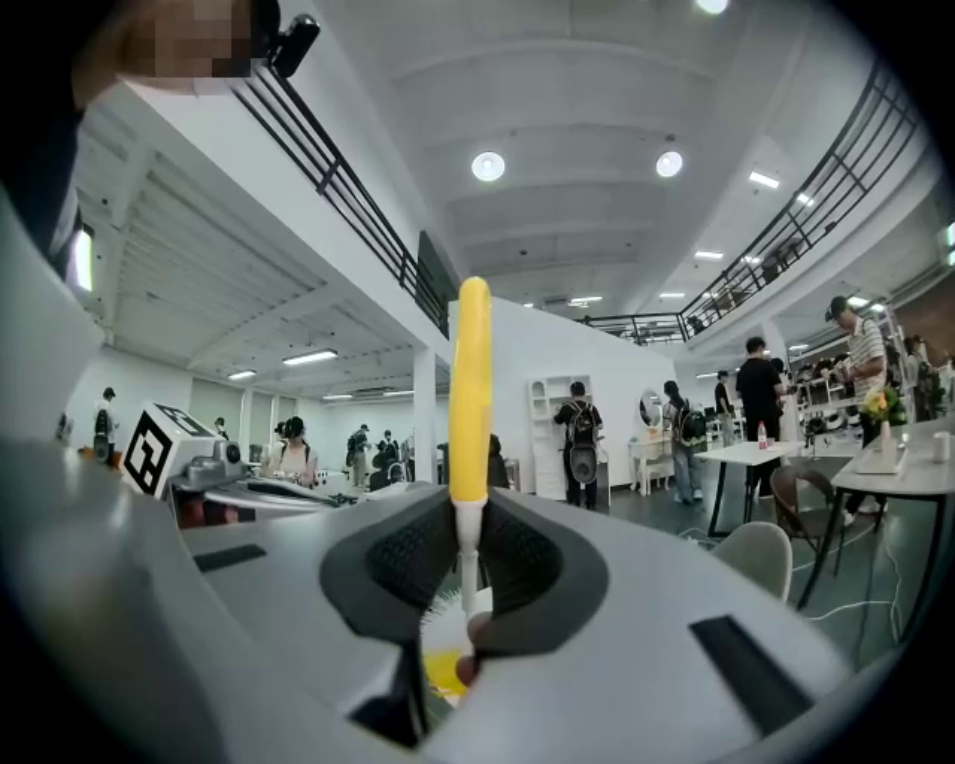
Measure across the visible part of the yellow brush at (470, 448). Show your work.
Real size ~ 1.4 cm
Opposite edges: (449, 448), (488, 448)
Size in the image = 488 - 449 = 39 px
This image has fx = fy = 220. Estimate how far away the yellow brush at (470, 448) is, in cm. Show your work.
Distance = focal length * real size / size in the image = 220 * 1.4 / 39 = 7.9 cm
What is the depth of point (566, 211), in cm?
418.5
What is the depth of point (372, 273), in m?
2.080
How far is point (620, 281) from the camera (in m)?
6.072
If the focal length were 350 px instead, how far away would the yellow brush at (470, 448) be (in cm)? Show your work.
Distance = focal length * real size / size in the image = 350 * 1.4 / 39 = 12.6 cm
